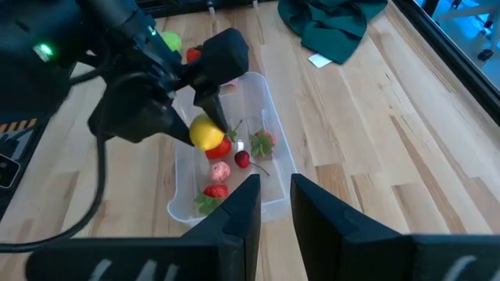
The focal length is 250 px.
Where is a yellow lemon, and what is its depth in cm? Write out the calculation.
Location: (205, 133)
Edges: (192, 122), (216, 145)
Apparent size = sqrt((216 - 192)^2 + (145 - 122)^2) = 33 px
True size: about 4.0 cm
Distance from the camera = focal length * true size / apparent size = 250 * 4.0 / 33 = 30.3 cm
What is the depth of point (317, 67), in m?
0.478
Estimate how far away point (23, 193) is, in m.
0.380
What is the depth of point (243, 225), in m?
0.063
